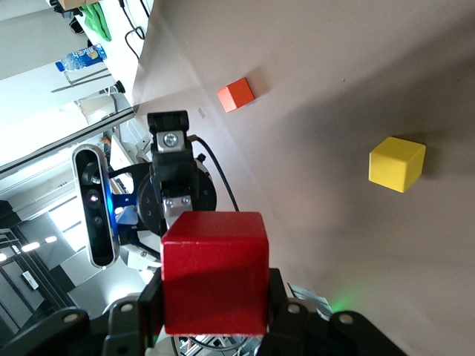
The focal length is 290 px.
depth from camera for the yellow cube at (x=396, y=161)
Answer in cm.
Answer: 34.1 centimeters, roughly.
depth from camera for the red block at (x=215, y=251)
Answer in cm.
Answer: 13.3 centimeters, roughly.
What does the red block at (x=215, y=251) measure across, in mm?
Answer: roughly 50 millimeters
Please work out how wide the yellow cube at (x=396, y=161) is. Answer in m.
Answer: Somewhere near 0.065 meters.
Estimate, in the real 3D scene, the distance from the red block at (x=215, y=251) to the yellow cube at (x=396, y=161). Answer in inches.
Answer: roughly 11.5 inches
